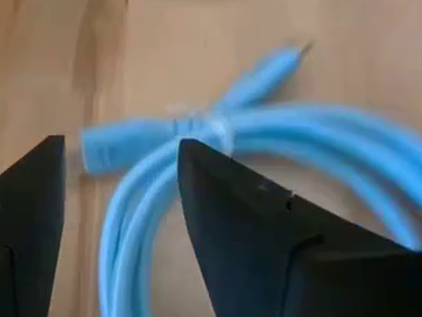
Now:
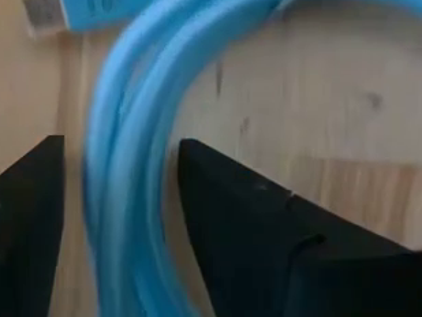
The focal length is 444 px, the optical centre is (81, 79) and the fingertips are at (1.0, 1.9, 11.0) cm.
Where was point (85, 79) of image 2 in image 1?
[97, 209]
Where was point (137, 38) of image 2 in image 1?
[131, 186]
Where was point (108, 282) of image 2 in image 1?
out of view
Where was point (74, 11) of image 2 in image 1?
[91, 163]
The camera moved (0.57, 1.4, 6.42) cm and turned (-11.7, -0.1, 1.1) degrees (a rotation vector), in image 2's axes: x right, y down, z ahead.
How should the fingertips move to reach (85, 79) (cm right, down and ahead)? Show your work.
Match in image 1: (97, 209)
Lens distortion: small
With the camera's turn undone = (97, 209) rotated by (11.7, 0.1, -1.1) degrees = (99, 115)
Disparity in y = 115 - 79 = 36 px
Pixels from centre = 115 - 79 = 36 px
Depth = (focal length * move down - pixels from centre * move ahead) / disparity = (444 * 1.4 - 36 * 6.42) / 36 = (621.6 - 231.12) / 36 = 390.48 / 36 = 10.8 cm
Right of the camera = (x - centre x) * depth / focal length = (85 - 81) * 10.8 / 444 = 0.1 cm
Down from the camera = (y - centre y) * depth / focal length = (79 - 79) * 10.8 / 444 = 0.0 cm
Offset = (right, down, depth) - fingertips = (0.1, 0.0, 10.8) - (1.0, 1.9, 11.0) = (-0.9, -1.9, -0.2) cm
Between the fingers? maybe
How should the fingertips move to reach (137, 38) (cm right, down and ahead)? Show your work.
Match in image 1: (131, 186)
Lens distortion: small
With the camera's turn undone = (131, 186) rotated by (11.7, 0.1, -1.1) degrees = (132, 92)
Disparity in y = 92 - 38 = 54 px
Pixels from centre = 92 - 79 = 13 px
Depth = (focal length * move down - pixels from centre * move ahead) / disparity = (444 * 1.4 - 13 * 6.42) / 54 = (621.6 - 83.46) / 54 = 538.14 / 54 = 10.0 cm
Right of the camera = (x - centre x) * depth / focal length = (137 - 81) * 10.0 / 444 = 1.3 cm
Down from the camera = (y - centre y) * depth / focal length = (38 - 79) * 10.0 / 444 = -0.9 cm
Offset = (right, down, depth) - fingertips = (1.3, -0.9, 10.0) - (1.0, 1.9, 11.0) = (0.3, -2.8, -1.0) cm
Between the fingers? no
